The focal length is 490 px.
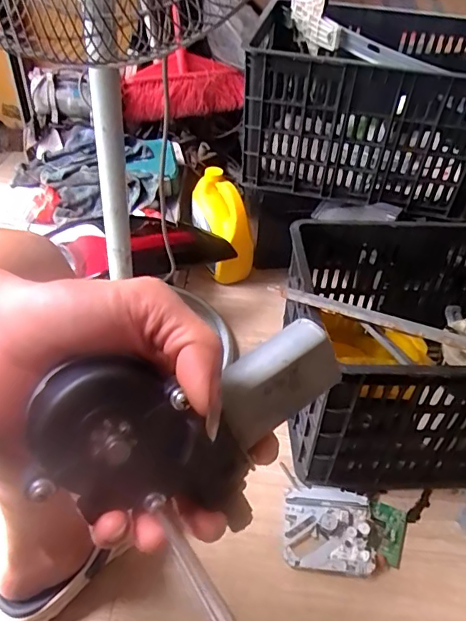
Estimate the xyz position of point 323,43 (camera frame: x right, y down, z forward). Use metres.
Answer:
(0.177, -0.522, 0.948)

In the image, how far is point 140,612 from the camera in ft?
2.03

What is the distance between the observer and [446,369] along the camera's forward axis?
22.43 inches

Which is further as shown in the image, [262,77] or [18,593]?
[262,77]

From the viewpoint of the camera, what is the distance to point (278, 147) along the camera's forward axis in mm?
952

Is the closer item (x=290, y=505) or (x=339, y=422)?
(x=339, y=422)

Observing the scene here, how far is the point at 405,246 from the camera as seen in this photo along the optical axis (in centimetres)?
85.4

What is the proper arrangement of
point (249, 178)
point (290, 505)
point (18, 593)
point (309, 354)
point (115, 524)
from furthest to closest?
point (249, 178) > point (290, 505) > point (18, 593) > point (309, 354) > point (115, 524)

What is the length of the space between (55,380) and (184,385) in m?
0.05

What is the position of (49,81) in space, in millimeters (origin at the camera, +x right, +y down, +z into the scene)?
(-425, -532, 1126)

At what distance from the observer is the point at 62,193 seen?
41.13 inches

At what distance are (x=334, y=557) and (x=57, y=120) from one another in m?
1.12

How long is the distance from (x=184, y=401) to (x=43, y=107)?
1.20m

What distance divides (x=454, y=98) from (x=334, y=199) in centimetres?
27.6

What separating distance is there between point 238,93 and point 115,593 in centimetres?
114.1

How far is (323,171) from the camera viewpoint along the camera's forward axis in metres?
0.97

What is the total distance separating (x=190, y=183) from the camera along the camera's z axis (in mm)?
1232

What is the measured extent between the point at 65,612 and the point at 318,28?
3.416 feet

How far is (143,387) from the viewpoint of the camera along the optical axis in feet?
0.69

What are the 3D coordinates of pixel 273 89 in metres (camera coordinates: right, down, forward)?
(0.072, -0.392, 0.860)

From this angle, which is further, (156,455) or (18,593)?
(18,593)

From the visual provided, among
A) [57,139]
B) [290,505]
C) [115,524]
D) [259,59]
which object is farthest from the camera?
[57,139]

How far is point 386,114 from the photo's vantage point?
83.1 cm
